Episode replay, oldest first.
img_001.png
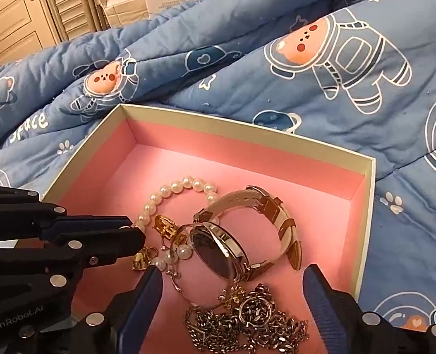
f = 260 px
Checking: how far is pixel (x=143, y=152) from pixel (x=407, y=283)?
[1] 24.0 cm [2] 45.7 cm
1

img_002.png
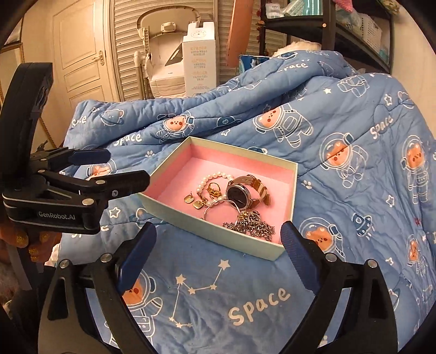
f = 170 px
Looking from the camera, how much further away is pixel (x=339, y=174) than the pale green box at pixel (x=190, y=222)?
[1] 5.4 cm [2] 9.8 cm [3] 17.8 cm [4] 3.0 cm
1

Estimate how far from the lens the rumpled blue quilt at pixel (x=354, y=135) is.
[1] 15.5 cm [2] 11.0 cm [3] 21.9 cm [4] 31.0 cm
3

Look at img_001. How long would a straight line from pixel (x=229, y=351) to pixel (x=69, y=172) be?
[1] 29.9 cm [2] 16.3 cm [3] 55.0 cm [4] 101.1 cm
2

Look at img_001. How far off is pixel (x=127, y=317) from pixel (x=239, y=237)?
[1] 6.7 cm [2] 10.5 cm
2

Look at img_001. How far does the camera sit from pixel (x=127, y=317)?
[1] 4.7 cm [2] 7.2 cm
2

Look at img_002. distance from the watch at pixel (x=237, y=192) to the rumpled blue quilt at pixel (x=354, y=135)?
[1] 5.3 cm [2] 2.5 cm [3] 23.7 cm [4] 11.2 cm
3

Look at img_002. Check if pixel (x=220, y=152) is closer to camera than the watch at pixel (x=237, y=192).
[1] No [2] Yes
1

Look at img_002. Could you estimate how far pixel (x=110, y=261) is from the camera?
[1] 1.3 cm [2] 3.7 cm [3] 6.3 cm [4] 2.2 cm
3

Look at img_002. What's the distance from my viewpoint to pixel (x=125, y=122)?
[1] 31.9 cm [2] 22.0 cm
1

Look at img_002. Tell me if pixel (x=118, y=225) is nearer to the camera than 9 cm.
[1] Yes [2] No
2

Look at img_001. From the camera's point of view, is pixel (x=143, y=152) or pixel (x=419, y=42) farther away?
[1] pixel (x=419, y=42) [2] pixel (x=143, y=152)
2

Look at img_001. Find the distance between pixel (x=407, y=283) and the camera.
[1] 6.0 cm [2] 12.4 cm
2

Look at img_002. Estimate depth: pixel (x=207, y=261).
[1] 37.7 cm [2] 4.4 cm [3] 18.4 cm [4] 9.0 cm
3

